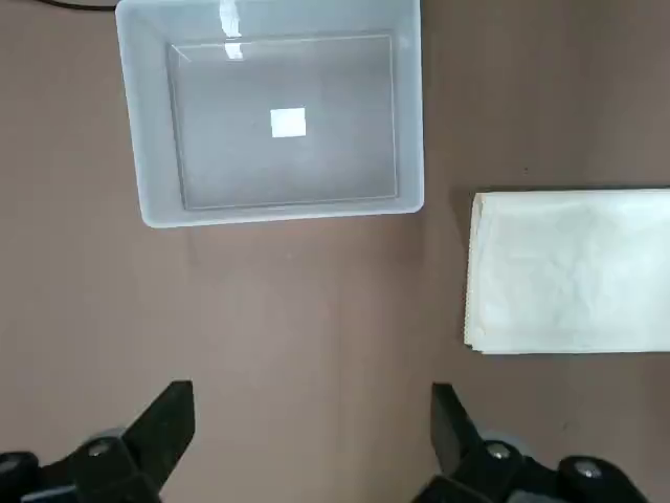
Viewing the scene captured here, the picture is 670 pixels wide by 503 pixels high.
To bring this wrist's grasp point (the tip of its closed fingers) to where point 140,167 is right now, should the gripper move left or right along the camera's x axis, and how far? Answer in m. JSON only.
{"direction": "left", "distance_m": 0.213}

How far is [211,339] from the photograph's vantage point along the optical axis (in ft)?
1.918

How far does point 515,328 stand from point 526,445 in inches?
7.57

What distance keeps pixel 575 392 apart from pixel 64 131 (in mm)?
817

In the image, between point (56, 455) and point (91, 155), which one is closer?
point (91, 155)

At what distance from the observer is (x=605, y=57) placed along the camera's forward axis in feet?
1.752

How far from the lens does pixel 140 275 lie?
1.870 ft

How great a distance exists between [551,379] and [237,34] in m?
0.657

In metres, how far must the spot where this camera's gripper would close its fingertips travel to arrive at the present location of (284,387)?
0.467

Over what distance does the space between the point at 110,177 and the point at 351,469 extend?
1.799 feet

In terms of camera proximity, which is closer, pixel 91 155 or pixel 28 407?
pixel 91 155

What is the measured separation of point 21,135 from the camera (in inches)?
21.23

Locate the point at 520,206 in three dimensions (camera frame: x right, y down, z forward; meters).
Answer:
(0.253, -0.069, 0.556)

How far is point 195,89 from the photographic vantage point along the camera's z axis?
53.6cm

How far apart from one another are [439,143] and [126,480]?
0.542m

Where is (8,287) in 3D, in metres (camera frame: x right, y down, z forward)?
(-0.464, 0.043, 0.569)

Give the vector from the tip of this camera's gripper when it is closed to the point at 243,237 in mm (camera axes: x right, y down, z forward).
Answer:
(-121, -78, 409)

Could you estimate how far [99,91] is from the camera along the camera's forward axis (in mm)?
533

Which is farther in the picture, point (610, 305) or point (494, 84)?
point (610, 305)

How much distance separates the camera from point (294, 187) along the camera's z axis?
0.560 m

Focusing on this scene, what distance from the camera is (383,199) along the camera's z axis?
0.556m

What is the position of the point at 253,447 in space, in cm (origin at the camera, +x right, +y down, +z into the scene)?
(-12.5, 28.7, 60.9)

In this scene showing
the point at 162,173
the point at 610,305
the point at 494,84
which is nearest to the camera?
the point at 162,173

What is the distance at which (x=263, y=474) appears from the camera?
61.5 cm

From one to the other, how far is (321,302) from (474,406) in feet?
0.917

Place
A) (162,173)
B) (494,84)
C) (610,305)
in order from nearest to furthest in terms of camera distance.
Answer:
(162,173)
(494,84)
(610,305)

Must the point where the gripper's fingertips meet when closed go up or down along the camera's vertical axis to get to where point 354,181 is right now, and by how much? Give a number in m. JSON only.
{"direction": "up", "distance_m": 0.154}
